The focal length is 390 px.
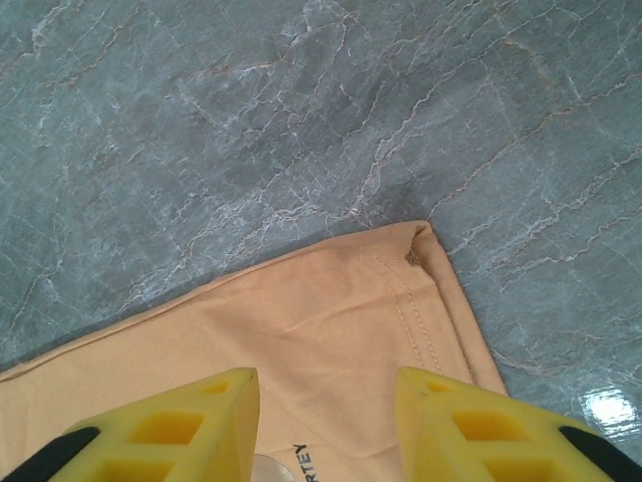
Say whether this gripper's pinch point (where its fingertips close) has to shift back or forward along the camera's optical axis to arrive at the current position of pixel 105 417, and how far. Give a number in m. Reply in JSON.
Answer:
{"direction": "back", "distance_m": 0.026}

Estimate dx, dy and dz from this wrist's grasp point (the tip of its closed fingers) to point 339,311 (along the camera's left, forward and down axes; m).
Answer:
(-0.006, 0.080, -0.002)

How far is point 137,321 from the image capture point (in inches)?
7.78

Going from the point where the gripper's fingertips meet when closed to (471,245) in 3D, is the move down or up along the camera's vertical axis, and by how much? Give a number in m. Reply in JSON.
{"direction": "up", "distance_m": 0.032}

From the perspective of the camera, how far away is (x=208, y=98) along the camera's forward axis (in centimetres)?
17.7

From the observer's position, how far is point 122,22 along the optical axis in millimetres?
182

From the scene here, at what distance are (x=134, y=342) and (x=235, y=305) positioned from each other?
0.061 m

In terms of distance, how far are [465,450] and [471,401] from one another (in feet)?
0.053

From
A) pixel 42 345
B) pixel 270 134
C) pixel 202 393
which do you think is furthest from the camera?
pixel 42 345

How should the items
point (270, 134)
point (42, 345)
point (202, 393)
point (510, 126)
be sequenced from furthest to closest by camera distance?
point (42, 345)
point (270, 134)
point (510, 126)
point (202, 393)

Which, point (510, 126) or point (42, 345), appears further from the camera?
point (42, 345)

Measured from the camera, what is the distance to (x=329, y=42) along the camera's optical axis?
6.38 inches

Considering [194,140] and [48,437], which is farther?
[48,437]

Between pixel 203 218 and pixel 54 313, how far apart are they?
0.105 m

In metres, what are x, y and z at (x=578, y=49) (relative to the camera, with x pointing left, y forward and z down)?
(-0.093, 0.143, -0.069)

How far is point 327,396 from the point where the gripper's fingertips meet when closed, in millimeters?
94

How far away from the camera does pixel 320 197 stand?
0.170 m

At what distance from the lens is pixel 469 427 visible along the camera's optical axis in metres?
0.071

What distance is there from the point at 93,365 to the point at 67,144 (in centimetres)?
11.6

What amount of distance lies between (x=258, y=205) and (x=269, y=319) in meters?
0.053

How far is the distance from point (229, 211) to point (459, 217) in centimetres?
10.1

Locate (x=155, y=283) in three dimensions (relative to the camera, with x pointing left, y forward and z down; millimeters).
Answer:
(84, 193, 23)

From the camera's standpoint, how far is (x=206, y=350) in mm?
191

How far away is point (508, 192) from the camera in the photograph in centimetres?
15.3

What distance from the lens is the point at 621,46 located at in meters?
0.140

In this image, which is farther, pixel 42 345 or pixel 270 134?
pixel 42 345

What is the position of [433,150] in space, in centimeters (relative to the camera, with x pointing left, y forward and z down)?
(-4.4, 15.8, -3.5)
